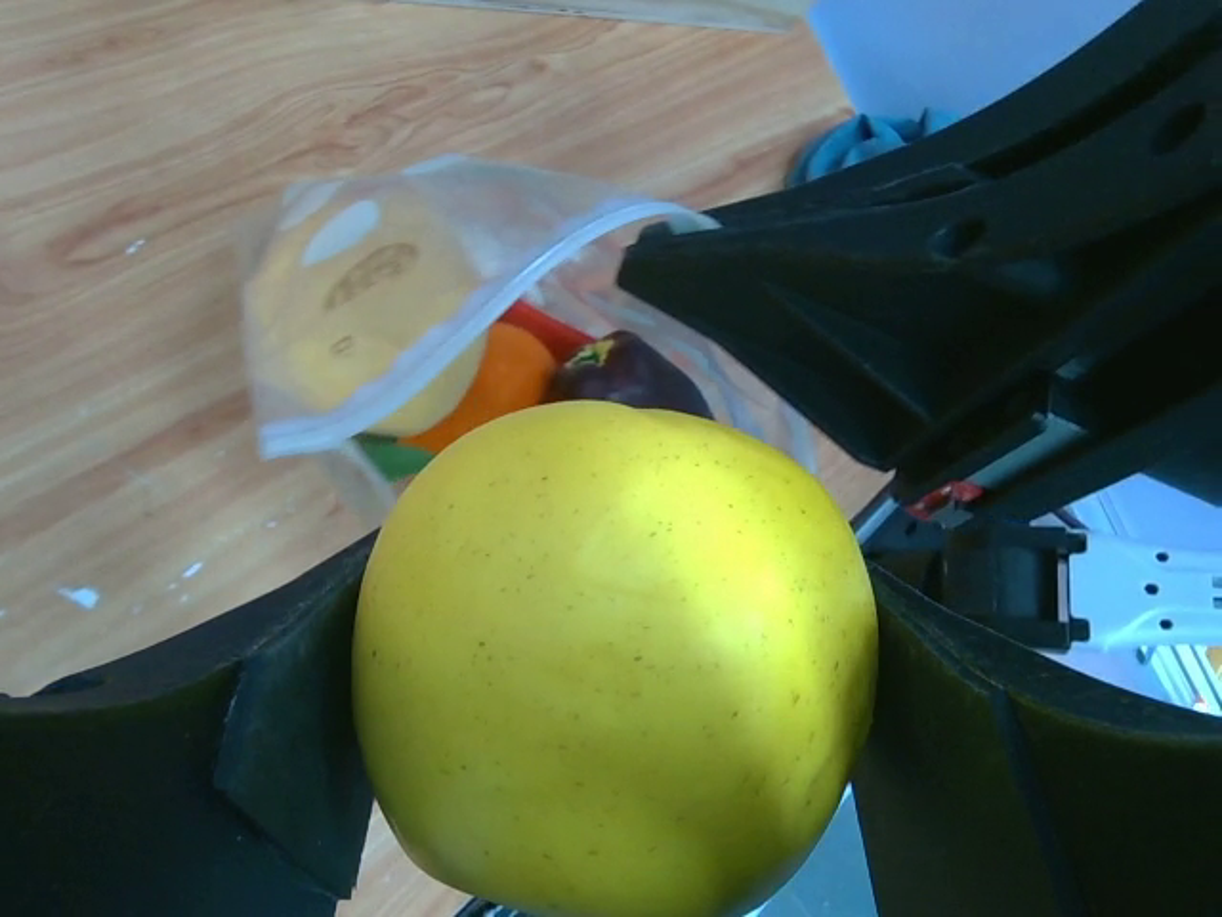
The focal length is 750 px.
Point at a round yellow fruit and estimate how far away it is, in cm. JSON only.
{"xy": [617, 644], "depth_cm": 8.6}
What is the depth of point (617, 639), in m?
0.086
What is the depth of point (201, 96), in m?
0.365
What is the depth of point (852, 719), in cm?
10.0
